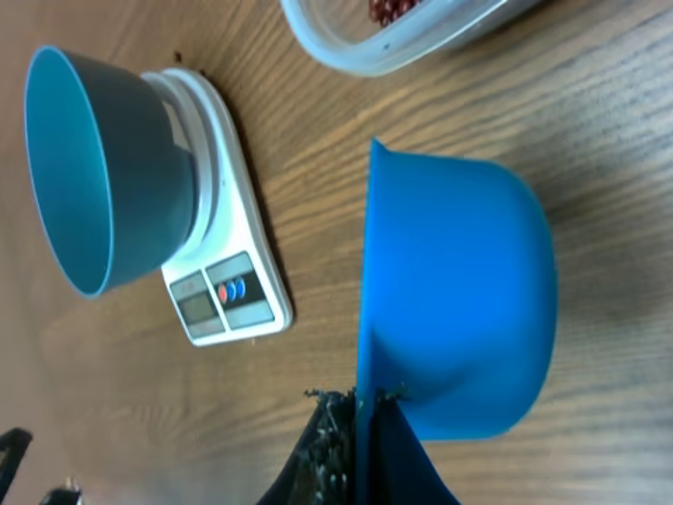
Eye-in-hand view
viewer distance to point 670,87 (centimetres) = 15.3
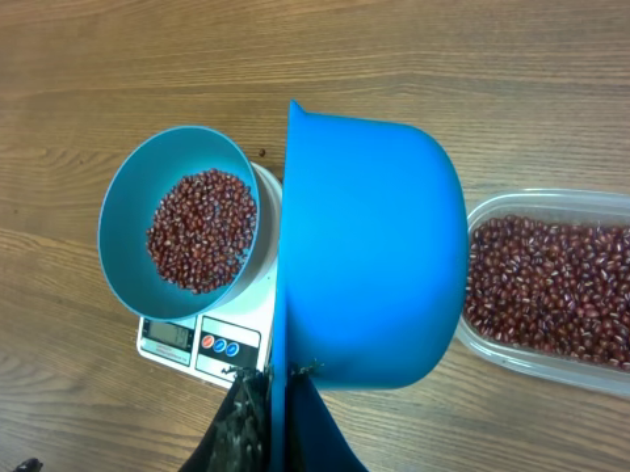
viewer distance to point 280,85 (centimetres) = 45.5
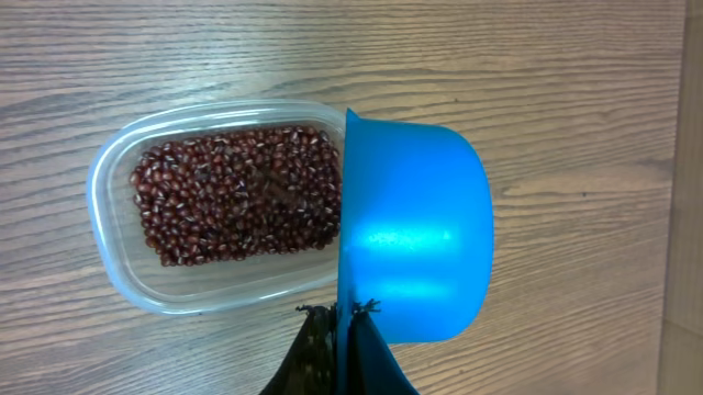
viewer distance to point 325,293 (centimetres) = 31.0
